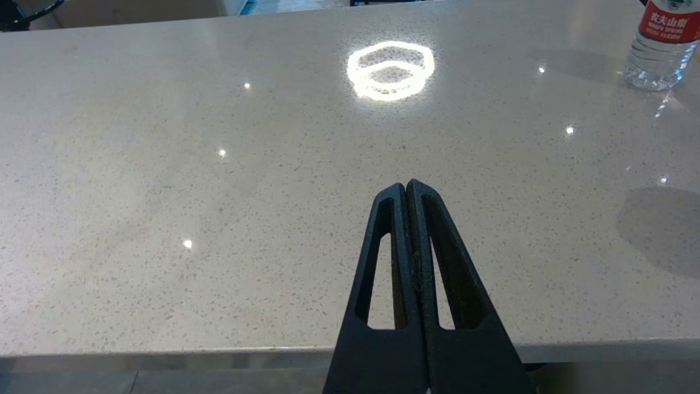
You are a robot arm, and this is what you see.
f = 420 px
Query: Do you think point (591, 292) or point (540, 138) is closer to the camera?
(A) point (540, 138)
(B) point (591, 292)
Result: B
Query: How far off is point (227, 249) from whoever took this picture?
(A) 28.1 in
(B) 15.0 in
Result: B
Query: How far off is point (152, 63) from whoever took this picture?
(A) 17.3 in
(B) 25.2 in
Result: B
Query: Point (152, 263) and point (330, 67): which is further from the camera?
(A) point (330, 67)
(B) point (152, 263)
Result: A
